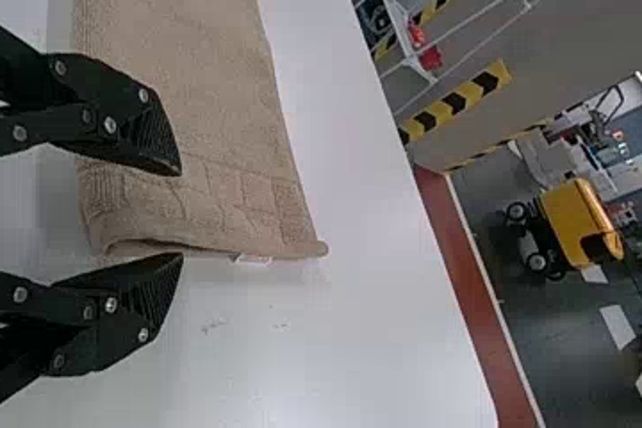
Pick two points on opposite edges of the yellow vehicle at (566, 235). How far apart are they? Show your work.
True size ~ 74.5 cm
Endpoints: (548, 190), (580, 268)
Size in the image = sqrt((580 - 548)**2 + (268 - 190)**2) = 84 px
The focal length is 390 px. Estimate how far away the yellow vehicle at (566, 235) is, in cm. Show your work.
Distance from the camera = focal length * true size / size in the image = 390 * 74.5 / 84 = 345.9 cm
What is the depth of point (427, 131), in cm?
229.5
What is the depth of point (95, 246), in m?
0.193
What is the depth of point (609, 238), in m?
3.216
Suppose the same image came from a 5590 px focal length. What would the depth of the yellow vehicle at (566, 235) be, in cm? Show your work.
Distance from the camera = focal length * true size / size in the image = 5590 * 74.5 / 84 = 4957.8 cm
